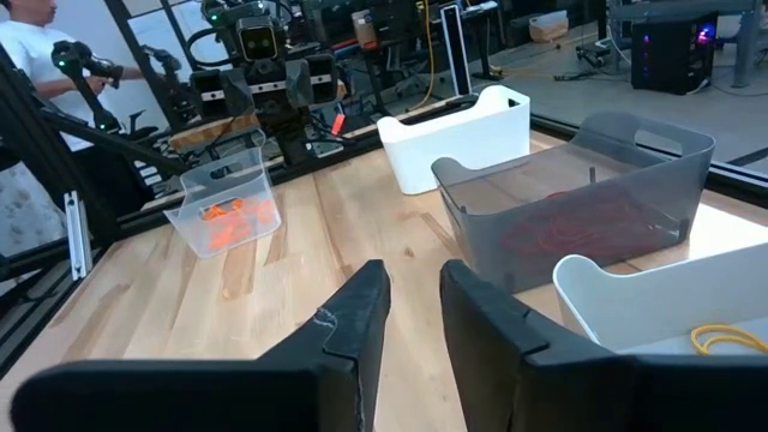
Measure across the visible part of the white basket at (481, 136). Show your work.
Physical size ~ 17.9 cm
Opposite edges: (389, 159), (528, 118)
Apparent size = sqrt((528 - 389)**2 + (159 - 118)**2) = 145 px
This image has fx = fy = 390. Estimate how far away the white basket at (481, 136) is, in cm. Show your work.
Depth = focal length * physical size / apparent size = 390 * 17.9 / 145 = 48.1 cm
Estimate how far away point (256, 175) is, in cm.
69.3
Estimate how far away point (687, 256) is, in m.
0.301
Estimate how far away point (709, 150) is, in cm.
28.1
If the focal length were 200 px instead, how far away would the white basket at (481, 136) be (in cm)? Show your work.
Depth = focal length * physical size / apparent size = 200 * 17.9 / 145 = 24.7 cm
